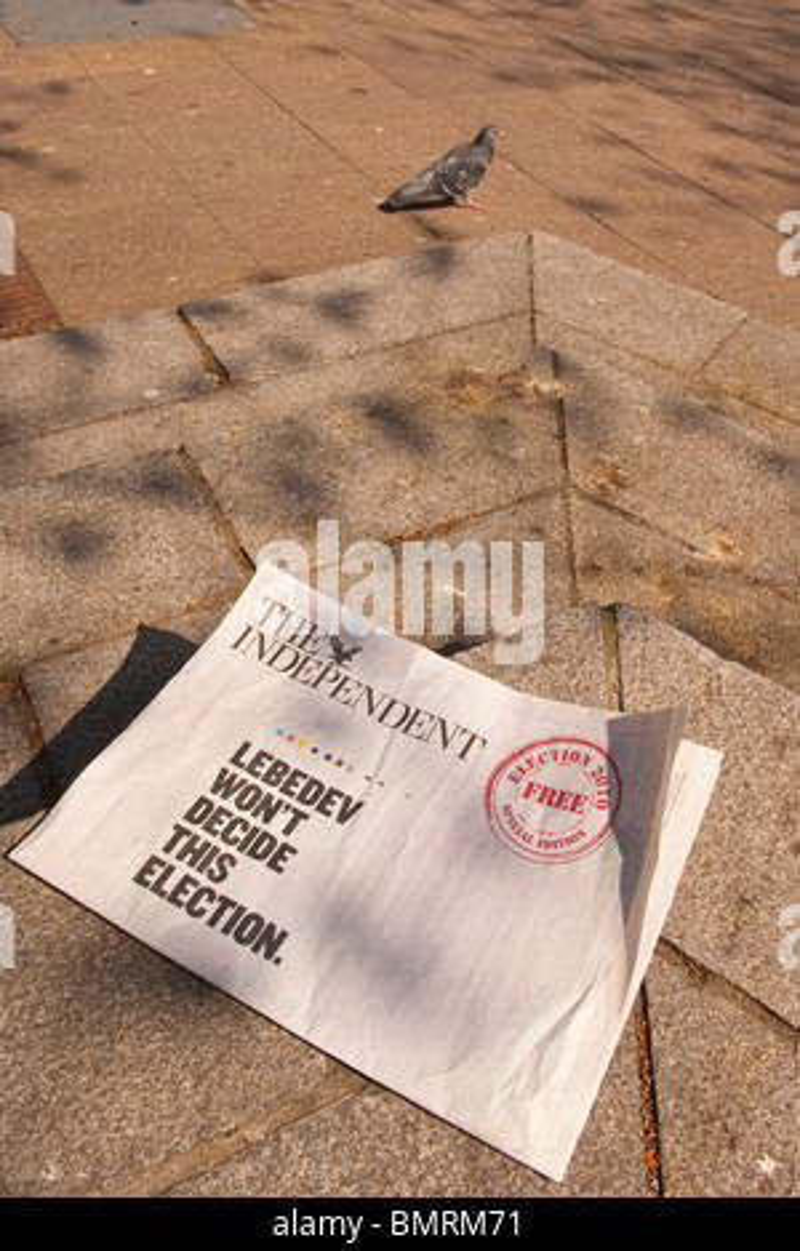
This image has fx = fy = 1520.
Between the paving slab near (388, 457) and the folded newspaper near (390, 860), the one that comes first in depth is the folded newspaper.
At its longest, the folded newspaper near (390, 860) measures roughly 0.29 metres.
